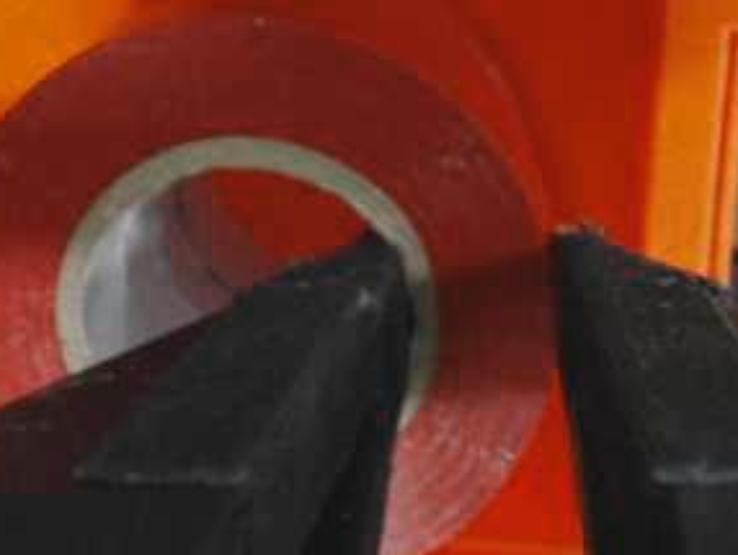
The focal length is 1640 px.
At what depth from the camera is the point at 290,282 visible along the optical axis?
141 millimetres

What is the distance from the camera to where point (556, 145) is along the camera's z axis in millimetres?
209

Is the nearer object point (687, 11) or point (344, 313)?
point (344, 313)

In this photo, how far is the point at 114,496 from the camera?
9.0cm

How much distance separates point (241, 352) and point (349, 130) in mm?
35

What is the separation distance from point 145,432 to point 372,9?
0.359 feet

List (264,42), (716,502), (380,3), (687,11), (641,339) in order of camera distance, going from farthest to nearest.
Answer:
(380,3) → (687,11) → (264,42) → (641,339) → (716,502)

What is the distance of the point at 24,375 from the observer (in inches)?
6.31

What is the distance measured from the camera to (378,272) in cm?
14.5

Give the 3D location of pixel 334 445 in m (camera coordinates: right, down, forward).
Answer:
(-0.003, 0.013, 0.125)

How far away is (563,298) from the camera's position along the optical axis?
0.149 meters

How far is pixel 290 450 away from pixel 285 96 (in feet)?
0.167

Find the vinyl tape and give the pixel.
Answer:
(246,267)

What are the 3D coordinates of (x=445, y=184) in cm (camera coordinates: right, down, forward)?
(0.7, -0.8, 15.0)

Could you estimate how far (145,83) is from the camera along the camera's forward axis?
5.93 inches

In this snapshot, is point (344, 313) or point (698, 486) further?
point (344, 313)

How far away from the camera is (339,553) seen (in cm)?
13.7
